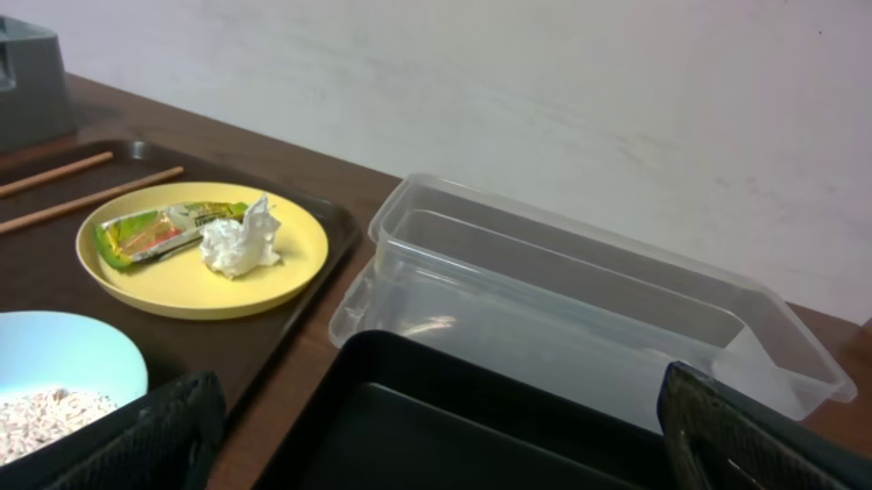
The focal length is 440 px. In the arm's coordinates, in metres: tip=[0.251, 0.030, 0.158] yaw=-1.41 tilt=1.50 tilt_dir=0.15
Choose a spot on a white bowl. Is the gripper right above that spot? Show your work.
White bowl: pixel (64, 351)
Spot straight below the gripper: below the image
Offset right in the image: about -0.170 m
Offset up in the image: about 0.106 m
Image right, in the arm's axes = (cos(yaw), sin(yaw)) = (cos(-1.41), sin(-1.41)) = (0.160, -0.987)
Image up, in the arm's axes = (-sin(yaw), cos(yaw)) = (0.987, 0.160)
Move = offset right * image right + offset up * image up = -0.170 * (0.160, -0.987) + 0.106 * (0.987, 0.160) = (0.077, 0.185) m
Goal = tip + move = (0.251, 0.030) + (0.077, 0.185) = (0.328, 0.215) m
Length of the move = sqrt(0.077^2 + 0.185^2) = 0.200 m
Lined up (within 0.02 m)? 0.200 >= 0.02, so no
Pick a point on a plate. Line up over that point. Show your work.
Plate: pixel (173, 287)
Spot straight below the gripper: below the image
Offset right in the image: about -0.163 m
Offset up in the image: about 0.201 m
Image right, in the arm's axes = (cos(yaw), sin(yaw)) = (cos(-1.41), sin(-1.41)) = (0.160, -0.987)
Image up, in the arm's axes = (-sin(yaw), cos(yaw)) = (0.987, 0.160)
Move = offset right * image right + offset up * image up = -0.163 * (0.160, -0.987) + 0.201 * (0.987, 0.160) = (0.172, 0.193) m
Goal = tip + move = (0.251, 0.030) + (0.172, 0.193) = (0.423, 0.223) m
Length of the move = sqrt(0.172^2 + 0.193^2) = 0.259 m
Lined up before the move (within 0.02 m)? 0.259 >= 0.02, so no
